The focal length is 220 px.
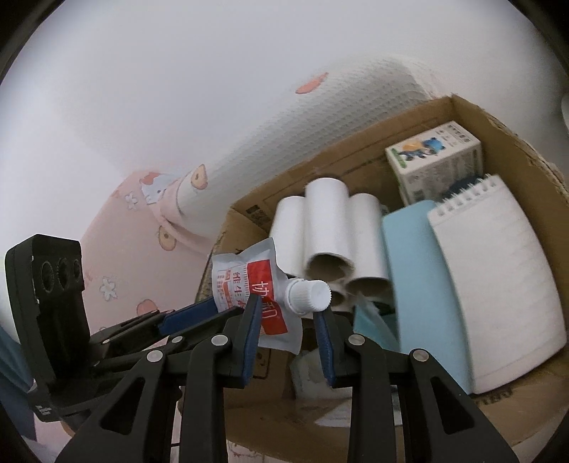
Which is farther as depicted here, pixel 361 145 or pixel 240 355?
pixel 361 145

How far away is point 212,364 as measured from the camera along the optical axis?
2.59 inches

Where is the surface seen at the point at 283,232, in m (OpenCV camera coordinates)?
(-0.001, -0.011, 0.220)

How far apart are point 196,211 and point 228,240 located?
7.64 inches

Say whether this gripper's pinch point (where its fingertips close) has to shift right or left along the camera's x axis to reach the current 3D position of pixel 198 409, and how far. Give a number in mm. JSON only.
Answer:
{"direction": "left", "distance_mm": 26}

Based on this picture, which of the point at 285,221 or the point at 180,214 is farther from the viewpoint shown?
the point at 180,214

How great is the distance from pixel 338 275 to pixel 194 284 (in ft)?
1.418

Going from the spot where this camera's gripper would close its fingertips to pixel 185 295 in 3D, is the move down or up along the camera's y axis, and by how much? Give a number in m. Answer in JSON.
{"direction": "down", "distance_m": 0.098}

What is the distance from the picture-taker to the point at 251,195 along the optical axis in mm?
263

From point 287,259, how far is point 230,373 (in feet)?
0.462

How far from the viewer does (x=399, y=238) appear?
16.6 centimetres

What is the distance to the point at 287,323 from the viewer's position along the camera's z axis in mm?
131

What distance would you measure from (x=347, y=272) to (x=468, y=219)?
111 mm

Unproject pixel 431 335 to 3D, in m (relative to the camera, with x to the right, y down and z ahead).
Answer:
(0.097, 0.060, 0.111)

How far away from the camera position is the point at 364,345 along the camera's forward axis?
7.6 centimetres

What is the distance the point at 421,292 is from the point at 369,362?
9.4cm

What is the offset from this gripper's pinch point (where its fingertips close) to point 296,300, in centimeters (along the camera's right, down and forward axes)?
(0.5, -0.6, -1.3)

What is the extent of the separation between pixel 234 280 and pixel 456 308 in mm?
154

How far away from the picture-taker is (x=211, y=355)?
70 mm

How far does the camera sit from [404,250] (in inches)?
6.18

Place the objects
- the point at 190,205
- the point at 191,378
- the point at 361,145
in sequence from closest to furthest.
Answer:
the point at 191,378
the point at 361,145
the point at 190,205

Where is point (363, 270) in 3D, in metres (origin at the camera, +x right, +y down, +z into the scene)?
(0.064, 0.022, 0.168)

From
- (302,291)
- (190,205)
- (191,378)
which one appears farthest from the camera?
(190,205)

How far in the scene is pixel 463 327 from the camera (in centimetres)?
9.7

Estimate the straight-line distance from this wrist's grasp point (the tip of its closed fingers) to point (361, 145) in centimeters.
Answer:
17.3

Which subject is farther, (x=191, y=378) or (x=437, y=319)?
(x=437, y=319)

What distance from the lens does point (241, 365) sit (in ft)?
0.234
